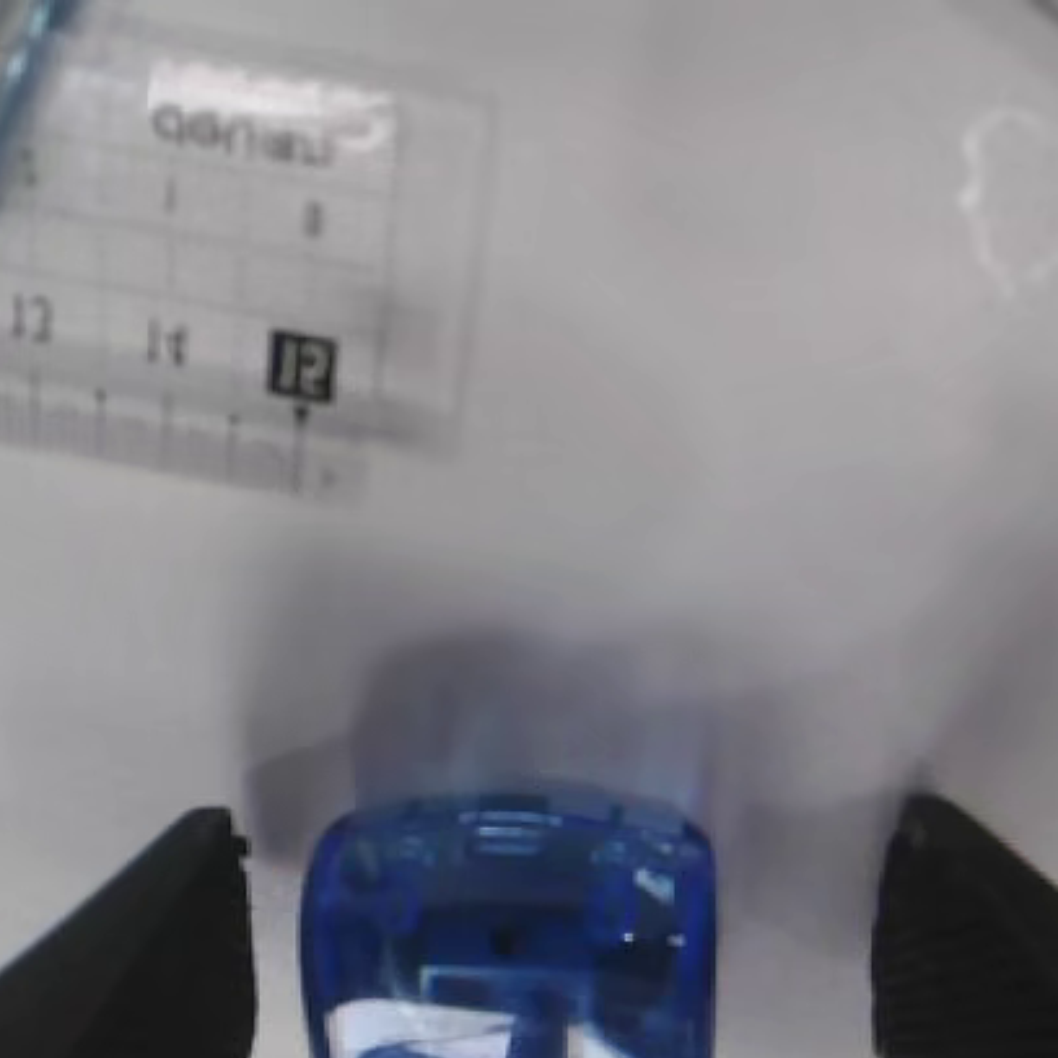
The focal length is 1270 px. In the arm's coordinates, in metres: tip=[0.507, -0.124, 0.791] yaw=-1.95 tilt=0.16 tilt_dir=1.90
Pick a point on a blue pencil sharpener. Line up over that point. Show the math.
Blue pencil sharpener: pixel (506, 947)
Going straight down, the gripper lands at: (556, 841)
Offset right in the picture ≈ -0.003 m
Offset up in the picture ≈ -0.001 m
Picture right, in the arm's axes = (cos(yaw), sin(yaw)) = (cos(-1.95), sin(-1.95)) = (-0.370, -0.929)
Picture up, in the arm's axes = (-sin(yaw), cos(yaw)) = (0.929, -0.370)
Move = offset right * picture right + offset up * picture up = -0.003 * (-0.370, -0.929) + (-0.001) * (0.929, -0.370) = (0.000, 0.003) m
Goal = tip + move = (0.507, -0.124) + (0.000, 0.003) = (0.507, -0.121) m
Length of the move = sqrt(0.000^2 + 0.003^2) = 0.003 m
Lined up already (within 0.02 m)? 0.003 < 0.02, so yes
